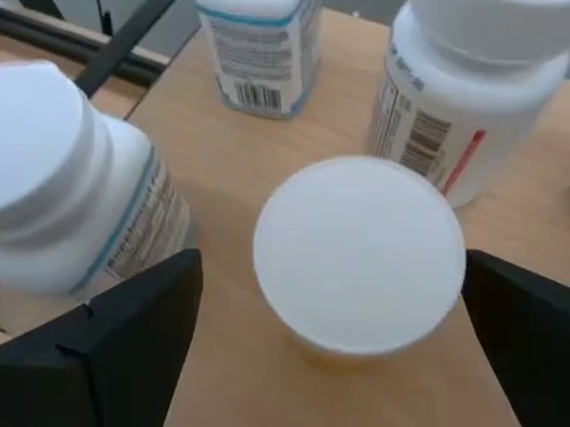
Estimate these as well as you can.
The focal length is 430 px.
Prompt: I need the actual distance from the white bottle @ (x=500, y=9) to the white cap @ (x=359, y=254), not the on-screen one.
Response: about 6 centimeters

